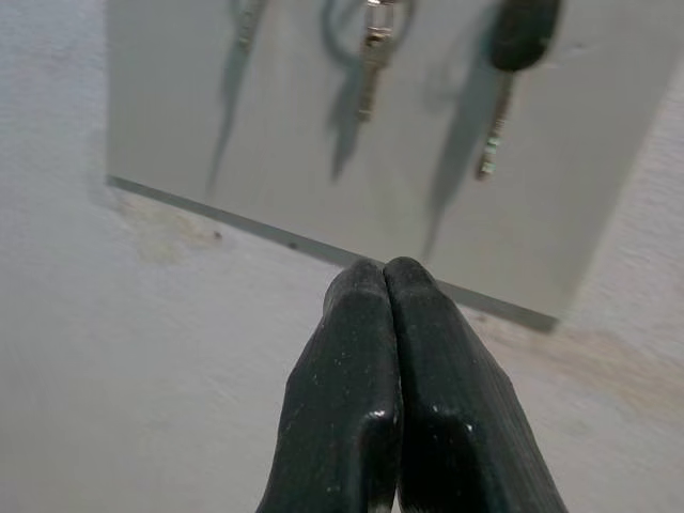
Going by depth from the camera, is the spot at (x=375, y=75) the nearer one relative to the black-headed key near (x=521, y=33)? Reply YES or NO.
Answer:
NO.
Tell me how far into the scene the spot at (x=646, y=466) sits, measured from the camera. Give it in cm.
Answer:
Estimated at 22.1 cm.
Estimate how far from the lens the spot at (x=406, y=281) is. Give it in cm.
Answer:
About 8.4 cm from the camera.
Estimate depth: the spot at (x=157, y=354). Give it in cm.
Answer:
The camera is 32.1 cm from the spot at (x=157, y=354).
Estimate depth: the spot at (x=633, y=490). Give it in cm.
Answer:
The camera is 22.7 cm from the spot at (x=633, y=490).
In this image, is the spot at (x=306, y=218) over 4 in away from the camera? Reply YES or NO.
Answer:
YES.
